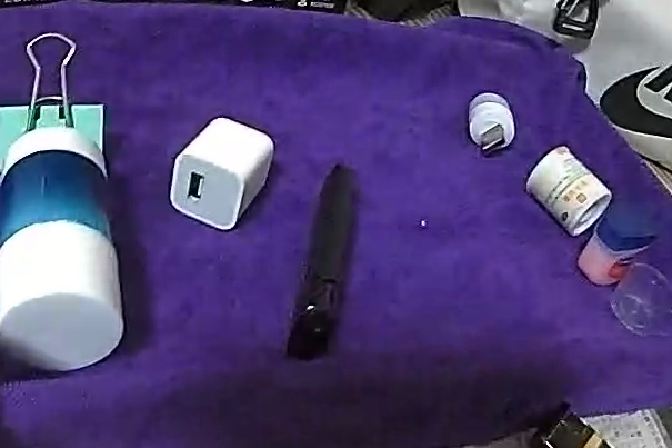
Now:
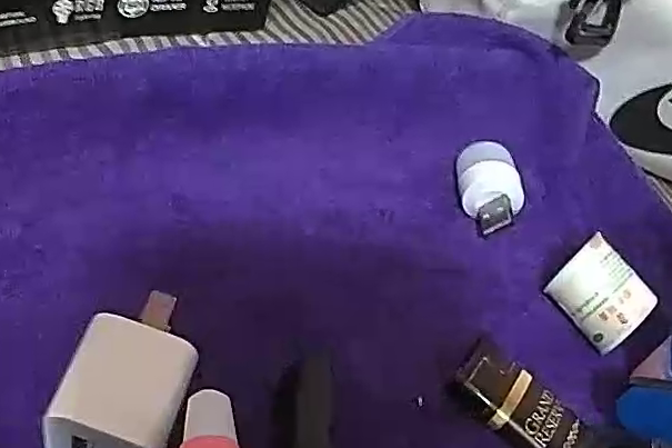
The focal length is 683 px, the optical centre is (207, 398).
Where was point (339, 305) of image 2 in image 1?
[371, 169]
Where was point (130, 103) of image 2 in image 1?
[242, 37]
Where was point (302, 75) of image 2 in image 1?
[359, 37]
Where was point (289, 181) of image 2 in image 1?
[345, 104]
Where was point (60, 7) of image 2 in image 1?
out of view
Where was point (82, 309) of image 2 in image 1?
hidden
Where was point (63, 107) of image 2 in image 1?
[199, 32]
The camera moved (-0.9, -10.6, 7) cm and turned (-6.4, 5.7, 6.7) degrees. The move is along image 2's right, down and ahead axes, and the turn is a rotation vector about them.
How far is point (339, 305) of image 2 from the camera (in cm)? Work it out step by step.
In image 1: (371, 169)
Lens distortion: too large to triangulate
Depth ≈ 19.6 cm
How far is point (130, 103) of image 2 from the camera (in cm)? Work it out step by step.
In image 1: (242, 37)
Lens distortion: too large to triangulate
Depth ≈ 19.3 cm
